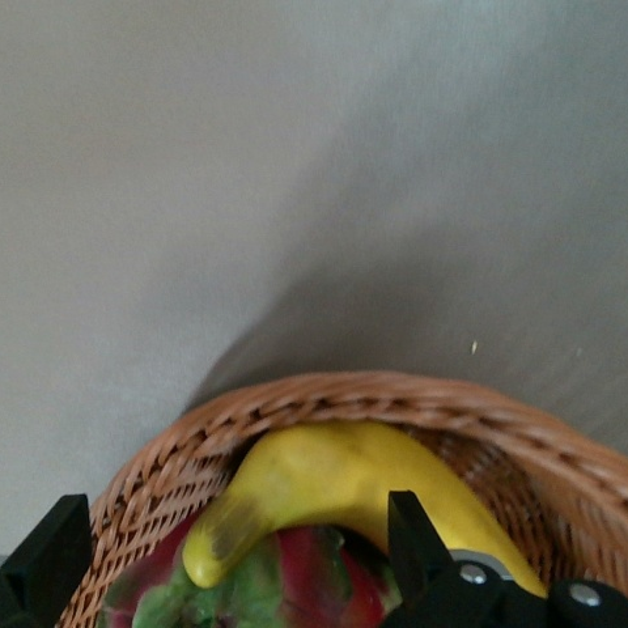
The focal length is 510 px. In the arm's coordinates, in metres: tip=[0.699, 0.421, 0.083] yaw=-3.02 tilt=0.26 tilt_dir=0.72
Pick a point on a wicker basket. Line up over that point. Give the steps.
Wicker basket: pixel (283, 399)
Going straight down, the gripper lands at: (243, 491)
Offset right in the picture ≈ 0.011 m
Offset up in the picture ≈ 0.027 m
Picture right, in the arm's axes = (cos(yaw), sin(yaw)) = (cos(-3.02), sin(-3.02)) = (-0.993, -0.121)
Picture up, in the arm's axes = (-sin(yaw), cos(yaw)) = (0.121, -0.993)
Move = offset right × picture right + offset up × picture up = 0.011 × (-0.993, -0.121) + 0.027 × (0.121, -0.993) = (-0.008, -0.028) m
Target = tip + move = (0.699, 0.421) + (-0.008, -0.028) = (0.691, 0.393) m
Distance to move = √((-0.008)² + (-0.028)²) = 0.029 m
Lined up to begin with (within 0.02 m)? 0.029 ≥ 0.02, so no
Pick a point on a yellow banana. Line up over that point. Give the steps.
Yellow banana: pixel (360, 478)
Going straight down, the gripper lands at: (243, 491)
Offset right in the picture ≈ 0.038 m
Offset up in the picture ≈ -0.002 m
Picture right, in the arm's axes = (cos(yaw), sin(yaw)) = (cos(-3.02), sin(-3.02)) = (-0.993, -0.121)
Picture up, in the arm's axes = (-sin(yaw), cos(yaw)) = (0.121, -0.993)
Move = offset right × picture right + offset up × picture up = 0.038 × (-0.993, -0.121) + (-0.002) × (0.121, -0.993) = (-0.038, -0.003) m
Target = tip + move = (0.699, 0.421) + (-0.038, -0.003) = (0.661, 0.418) m
Distance to move = √((-0.038)² + (-0.003)²) = 0.038 m
Lined up to begin with (within 0.02 m)? 0.038 ≥ 0.02, so no
